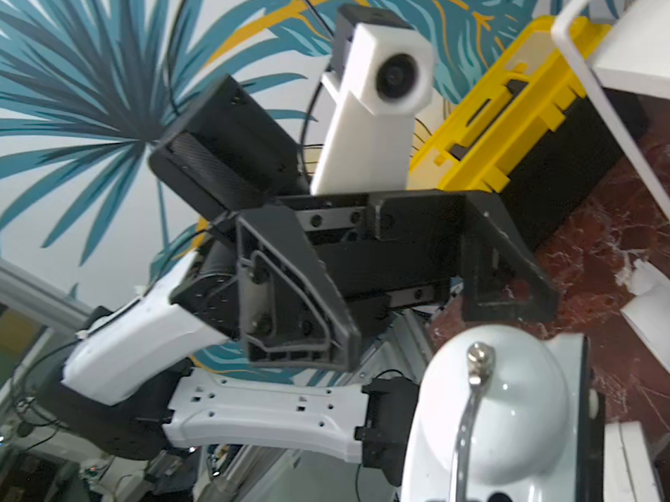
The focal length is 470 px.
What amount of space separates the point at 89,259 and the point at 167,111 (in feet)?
0.73

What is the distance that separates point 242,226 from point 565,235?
0.55 meters

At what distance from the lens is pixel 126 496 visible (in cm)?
126.8

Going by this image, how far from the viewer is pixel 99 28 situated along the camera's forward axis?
63.4cm

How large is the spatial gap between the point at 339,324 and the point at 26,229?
673 millimetres

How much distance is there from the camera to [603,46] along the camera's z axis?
19.8 cm

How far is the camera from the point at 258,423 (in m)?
0.51

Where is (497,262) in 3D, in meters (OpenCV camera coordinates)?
(0.089, 0.006, 0.245)

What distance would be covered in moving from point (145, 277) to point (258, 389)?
31.2cm

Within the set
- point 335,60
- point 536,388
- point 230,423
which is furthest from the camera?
point 230,423

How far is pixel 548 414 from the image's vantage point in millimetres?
101

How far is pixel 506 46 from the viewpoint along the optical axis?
2.254 feet

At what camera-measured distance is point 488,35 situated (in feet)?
2.22

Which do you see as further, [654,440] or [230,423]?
[230,423]

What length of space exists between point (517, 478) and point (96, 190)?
2.300 ft

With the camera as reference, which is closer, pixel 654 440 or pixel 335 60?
pixel 335 60

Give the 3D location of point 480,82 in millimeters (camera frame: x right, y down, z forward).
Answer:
(218, -234, 675)

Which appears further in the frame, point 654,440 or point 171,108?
point 171,108

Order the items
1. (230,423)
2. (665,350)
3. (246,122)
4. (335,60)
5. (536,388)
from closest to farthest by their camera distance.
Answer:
(536,388) → (335,60) → (246,122) → (665,350) → (230,423)

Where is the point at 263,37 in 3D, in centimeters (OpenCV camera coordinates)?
(-8.2, -25.5, 65.2)

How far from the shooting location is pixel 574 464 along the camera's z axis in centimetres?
10.2

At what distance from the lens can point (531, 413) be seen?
101 mm

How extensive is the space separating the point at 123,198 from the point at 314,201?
1.768 ft
